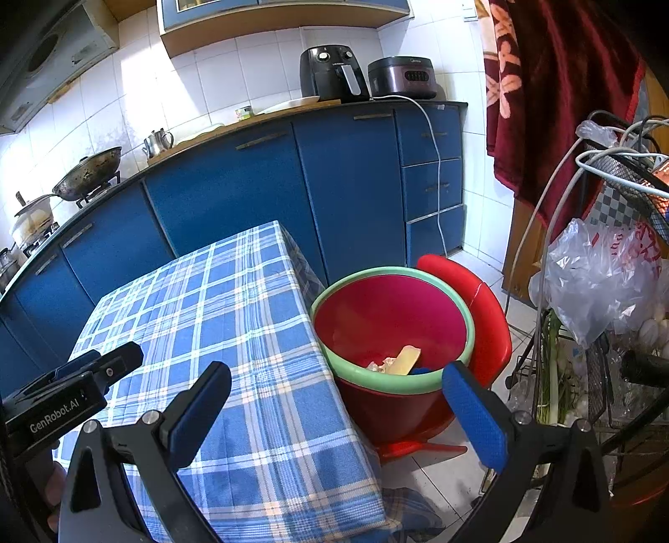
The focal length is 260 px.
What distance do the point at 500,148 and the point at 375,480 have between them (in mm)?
785

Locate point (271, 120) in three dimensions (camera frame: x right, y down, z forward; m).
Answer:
(-0.181, -0.485, 0.599)

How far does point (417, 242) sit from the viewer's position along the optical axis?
109.5 centimetres

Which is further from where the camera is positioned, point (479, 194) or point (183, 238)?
point (479, 194)

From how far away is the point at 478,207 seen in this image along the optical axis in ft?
3.461

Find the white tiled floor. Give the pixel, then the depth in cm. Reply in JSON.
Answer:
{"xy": [435, 472], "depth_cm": 52.5}

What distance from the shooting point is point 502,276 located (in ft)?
3.465

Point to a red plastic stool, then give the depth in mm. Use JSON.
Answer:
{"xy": [489, 318], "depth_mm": 338}

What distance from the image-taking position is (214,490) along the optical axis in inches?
5.96

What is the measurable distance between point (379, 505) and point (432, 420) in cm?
31.4

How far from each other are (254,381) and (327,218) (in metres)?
0.703

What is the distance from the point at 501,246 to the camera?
3.380 ft

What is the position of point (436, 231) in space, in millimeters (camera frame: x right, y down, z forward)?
(476, -273, 1115)

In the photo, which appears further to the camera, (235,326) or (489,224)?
(489,224)

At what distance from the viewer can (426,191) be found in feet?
3.217

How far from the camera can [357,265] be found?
1.024 m

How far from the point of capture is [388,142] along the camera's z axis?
2.596 feet

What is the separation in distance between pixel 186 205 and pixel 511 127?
0.934 metres

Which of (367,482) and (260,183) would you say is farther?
(260,183)
